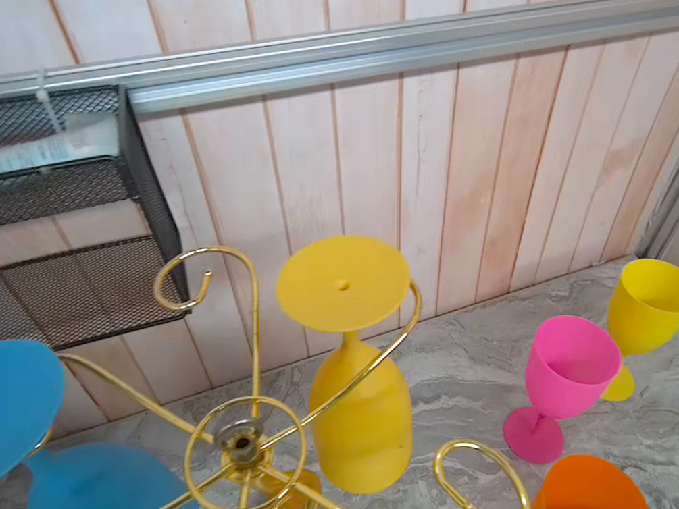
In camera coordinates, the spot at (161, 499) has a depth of 28.1 centimetres.
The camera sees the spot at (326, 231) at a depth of 57.4 centimetres.
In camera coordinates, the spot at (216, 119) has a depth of 46.6 centimetres.
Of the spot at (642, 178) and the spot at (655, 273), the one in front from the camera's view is the spot at (655, 273).
